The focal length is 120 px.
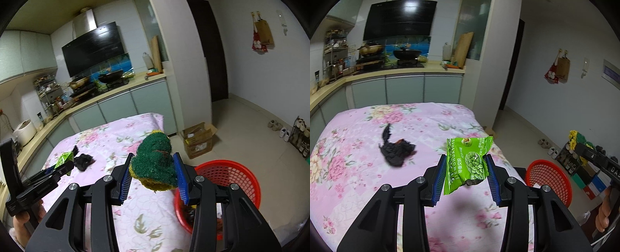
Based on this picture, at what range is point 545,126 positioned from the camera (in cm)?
169.8

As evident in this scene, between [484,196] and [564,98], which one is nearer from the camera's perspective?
[484,196]

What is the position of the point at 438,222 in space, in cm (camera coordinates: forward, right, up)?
(15.3, -4.4, -15.9)

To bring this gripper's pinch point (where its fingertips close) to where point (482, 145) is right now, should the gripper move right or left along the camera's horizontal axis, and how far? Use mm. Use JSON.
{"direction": "right", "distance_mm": 18}

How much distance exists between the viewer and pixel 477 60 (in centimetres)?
87.3

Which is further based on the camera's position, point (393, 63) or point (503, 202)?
point (393, 63)

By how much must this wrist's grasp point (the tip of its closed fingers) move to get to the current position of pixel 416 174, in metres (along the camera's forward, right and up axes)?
(0.096, -0.102, -0.062)

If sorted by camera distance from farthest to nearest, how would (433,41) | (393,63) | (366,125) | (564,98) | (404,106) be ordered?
(564,98), (433,41), (393,63), (404,106), (366,125)

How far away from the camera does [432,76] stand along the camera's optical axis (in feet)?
3.21

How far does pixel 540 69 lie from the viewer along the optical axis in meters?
1.53

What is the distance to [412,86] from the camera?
950 millimetres

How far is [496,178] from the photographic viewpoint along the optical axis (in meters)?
0.08

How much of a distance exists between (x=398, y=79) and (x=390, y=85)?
8.4 cm

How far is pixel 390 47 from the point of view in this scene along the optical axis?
0.99 metres

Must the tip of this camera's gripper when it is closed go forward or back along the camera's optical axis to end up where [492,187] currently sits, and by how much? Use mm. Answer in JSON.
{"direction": "back", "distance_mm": 48}

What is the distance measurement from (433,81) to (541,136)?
1860mm

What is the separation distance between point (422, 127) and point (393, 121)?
0.370ft

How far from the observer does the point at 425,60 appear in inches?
50.32

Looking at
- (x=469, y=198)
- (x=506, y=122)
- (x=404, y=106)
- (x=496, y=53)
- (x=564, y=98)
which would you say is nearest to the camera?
(x=469, y=198)

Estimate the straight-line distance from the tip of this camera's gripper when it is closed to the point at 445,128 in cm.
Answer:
25.2

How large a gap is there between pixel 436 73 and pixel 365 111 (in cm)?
77.3

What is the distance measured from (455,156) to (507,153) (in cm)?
135.6

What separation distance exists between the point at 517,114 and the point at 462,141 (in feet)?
7.75

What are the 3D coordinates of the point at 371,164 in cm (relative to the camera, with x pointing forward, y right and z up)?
(20.8, -21.9, -8.5)

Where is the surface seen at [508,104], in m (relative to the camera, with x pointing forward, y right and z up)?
(2.405, 0.929, 0.514)

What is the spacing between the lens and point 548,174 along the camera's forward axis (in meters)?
0.35
